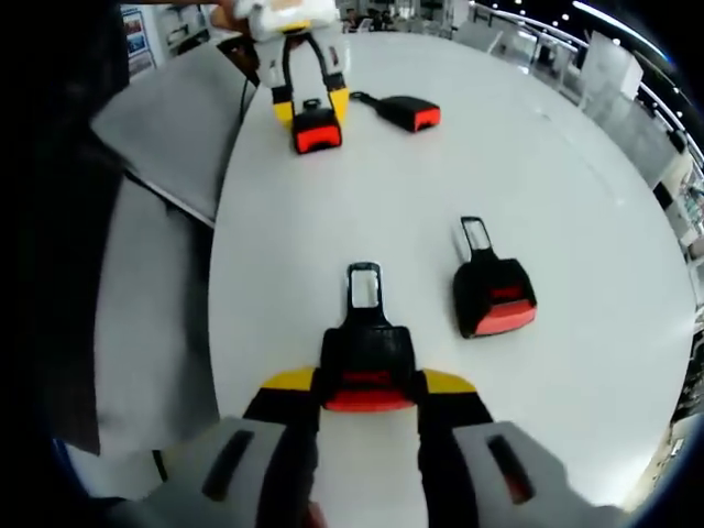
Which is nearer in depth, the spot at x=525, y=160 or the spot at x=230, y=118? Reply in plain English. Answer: It's the spot at x=525, y=160.
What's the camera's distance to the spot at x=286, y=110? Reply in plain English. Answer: 21.0 cm, roughly.
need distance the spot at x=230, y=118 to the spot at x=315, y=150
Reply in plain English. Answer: Estimated: 23.4 cm.
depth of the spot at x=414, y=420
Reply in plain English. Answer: Its depth is about 11.5 cm.
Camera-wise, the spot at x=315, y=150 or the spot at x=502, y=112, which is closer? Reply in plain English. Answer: It looks like the spot at x=315, y=150 is nearer.
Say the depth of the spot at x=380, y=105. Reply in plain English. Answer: Roughly 24.5 cm.
